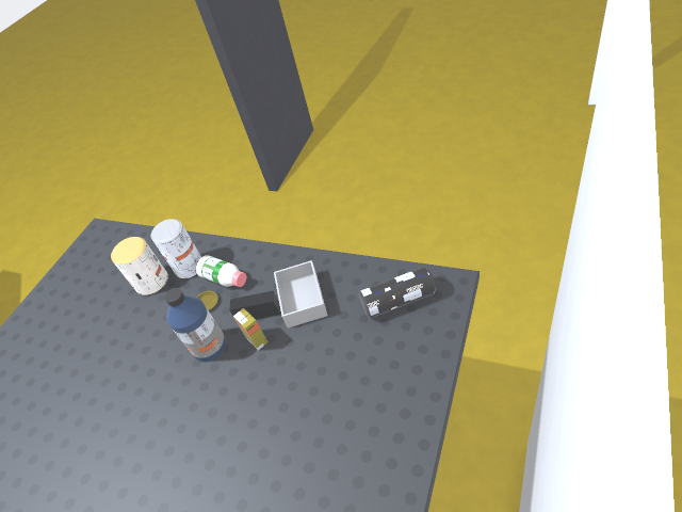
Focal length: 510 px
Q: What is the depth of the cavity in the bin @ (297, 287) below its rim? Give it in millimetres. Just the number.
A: 35
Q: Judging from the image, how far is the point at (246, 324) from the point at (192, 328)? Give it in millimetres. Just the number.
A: 91
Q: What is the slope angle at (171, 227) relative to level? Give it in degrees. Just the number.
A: 0
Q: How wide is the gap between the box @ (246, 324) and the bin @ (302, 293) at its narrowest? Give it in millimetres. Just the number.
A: 44
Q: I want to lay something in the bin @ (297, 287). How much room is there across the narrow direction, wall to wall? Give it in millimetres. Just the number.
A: 72
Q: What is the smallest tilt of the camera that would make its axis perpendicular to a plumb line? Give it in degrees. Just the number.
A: 47
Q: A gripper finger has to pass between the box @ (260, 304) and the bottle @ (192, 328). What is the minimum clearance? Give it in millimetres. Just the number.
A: 33
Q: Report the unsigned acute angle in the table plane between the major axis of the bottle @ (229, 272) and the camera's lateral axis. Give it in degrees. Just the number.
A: 30
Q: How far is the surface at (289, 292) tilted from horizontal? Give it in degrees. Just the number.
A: 1
